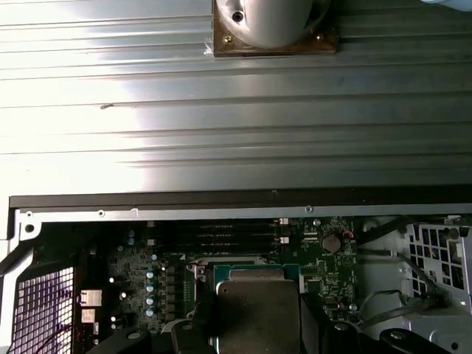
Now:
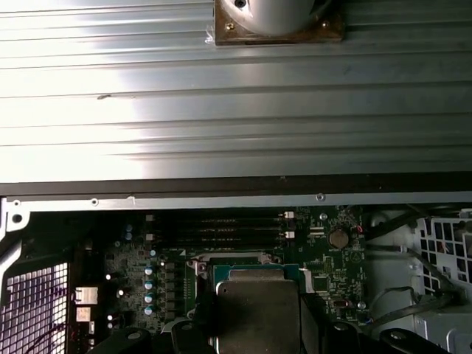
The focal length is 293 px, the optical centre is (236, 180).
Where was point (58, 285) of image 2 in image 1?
[65, 288]
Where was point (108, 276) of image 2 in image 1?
[111, 280]
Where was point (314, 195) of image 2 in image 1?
[303, 207]
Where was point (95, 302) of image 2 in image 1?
[99, 304]
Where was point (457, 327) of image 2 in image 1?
[439, 328]
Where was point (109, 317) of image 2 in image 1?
[112, 318]
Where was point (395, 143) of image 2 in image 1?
[386, 151]
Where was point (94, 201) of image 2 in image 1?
[100, 213]
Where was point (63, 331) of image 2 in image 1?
[69, 332]
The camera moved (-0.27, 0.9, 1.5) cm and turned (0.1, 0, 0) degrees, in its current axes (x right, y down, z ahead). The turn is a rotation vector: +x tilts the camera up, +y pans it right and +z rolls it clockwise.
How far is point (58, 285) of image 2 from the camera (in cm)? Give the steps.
Match in image 1: (65, 288)
Lens distortion: small
Corrected for the turn = (65, 288) rotated by (-0.1, 0, 0) degrees = (65, 289)
Parallax in x = 65 - 58 = 7 px, too small to triangulate
Estimated depth ≈ 27.2 cm
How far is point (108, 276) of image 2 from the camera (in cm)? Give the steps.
Match in image 1: (111, 280)
Lens distortion: small
Corrected for the turn = (111, 280) rotated by (-0.1, 0, 0) degrees = (111, 281)
Parallax in y = 281 - 276 = 5 px, too small to triangulate
Estimated depth ≈ 30.9 cm
